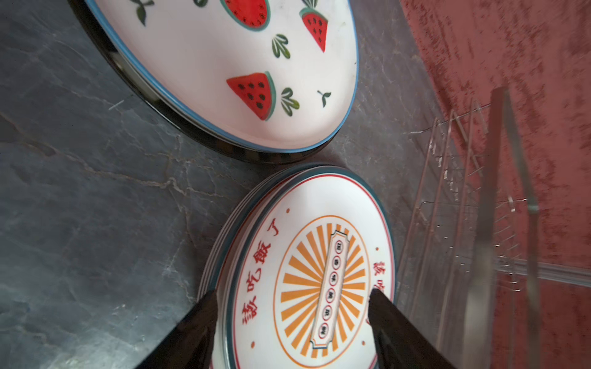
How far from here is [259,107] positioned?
146mm

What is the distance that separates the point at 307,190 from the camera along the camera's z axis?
165 millimetres

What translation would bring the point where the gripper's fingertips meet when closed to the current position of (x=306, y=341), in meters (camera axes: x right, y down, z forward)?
(0.011, 0.064, 0.067)

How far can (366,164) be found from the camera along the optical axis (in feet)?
0.900

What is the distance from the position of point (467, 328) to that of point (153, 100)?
26.8 centimetres

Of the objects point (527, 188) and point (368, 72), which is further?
point (527, 188)

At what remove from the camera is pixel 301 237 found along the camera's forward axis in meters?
0.166

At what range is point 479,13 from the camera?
1.128 feet

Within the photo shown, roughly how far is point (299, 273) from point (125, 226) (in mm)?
119

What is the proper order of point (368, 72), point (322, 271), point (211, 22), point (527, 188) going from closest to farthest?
point (211, 22), point (322, 271), point (368, 72), point (527, 188)

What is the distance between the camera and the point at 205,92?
0.121 m

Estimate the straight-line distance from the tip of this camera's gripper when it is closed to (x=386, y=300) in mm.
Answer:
40

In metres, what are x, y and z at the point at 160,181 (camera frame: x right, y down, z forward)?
(-0.087, -0.001, 0.136)

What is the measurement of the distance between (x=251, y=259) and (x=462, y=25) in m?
0.503

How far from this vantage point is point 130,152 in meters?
0.127

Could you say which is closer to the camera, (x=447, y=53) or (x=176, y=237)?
(x=176, y=237)

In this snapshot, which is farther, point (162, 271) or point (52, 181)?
point (162, 271)

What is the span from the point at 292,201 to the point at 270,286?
0.058 m

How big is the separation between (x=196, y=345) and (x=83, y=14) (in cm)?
13.7

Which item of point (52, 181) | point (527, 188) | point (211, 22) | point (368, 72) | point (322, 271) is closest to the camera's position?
point (52, 181)

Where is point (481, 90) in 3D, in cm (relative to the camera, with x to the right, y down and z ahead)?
(37.7, -17.3, 41.4)

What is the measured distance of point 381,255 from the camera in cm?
21.8

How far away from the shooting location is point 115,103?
12.4 centimetres

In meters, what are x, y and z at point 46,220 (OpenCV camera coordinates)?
(-0.126, 0.018, 0.106)

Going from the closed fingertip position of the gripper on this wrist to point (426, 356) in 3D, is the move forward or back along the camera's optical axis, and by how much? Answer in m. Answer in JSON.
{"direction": "back", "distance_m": 0.034}

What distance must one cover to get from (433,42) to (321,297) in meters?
0.485

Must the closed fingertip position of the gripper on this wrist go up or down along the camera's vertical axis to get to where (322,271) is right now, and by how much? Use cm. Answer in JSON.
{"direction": "down", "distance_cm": 1.9}
